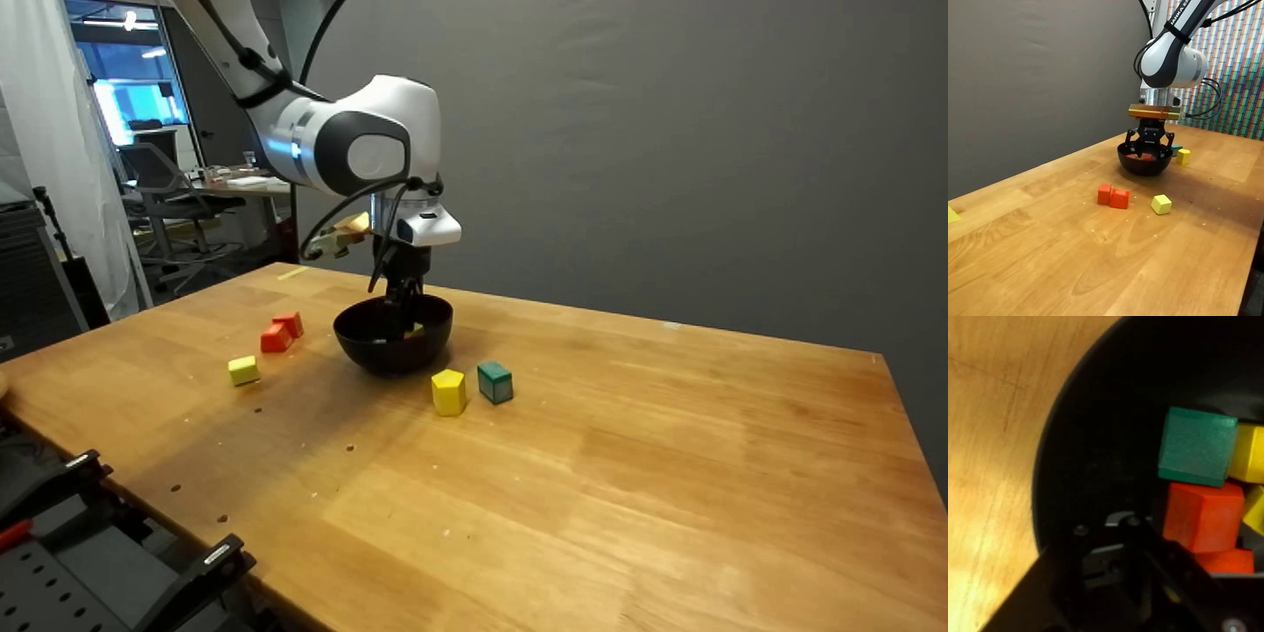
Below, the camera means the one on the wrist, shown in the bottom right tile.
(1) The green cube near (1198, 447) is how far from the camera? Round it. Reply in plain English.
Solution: From where the picture was taken, the green cube near (1198, 447) is about 6 inches away.
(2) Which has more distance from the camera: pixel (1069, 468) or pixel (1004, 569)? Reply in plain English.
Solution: For pixel (1004, 569) versus pixel (1069, 468), the deeper object is pixel (1004, 569).
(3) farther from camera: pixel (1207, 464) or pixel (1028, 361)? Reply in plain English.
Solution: In terms of distance to the camera, between pixel (1207, 464) and pixel (1028, 361) the larger belongs to pixel (1028, 361).
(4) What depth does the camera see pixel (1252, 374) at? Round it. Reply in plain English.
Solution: The range from the camera to pixel (1252, 374) is 6 inches.
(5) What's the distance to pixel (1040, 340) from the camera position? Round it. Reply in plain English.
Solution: In camera coordinates, pixel (1040, 340) has a depth of 7 inches.
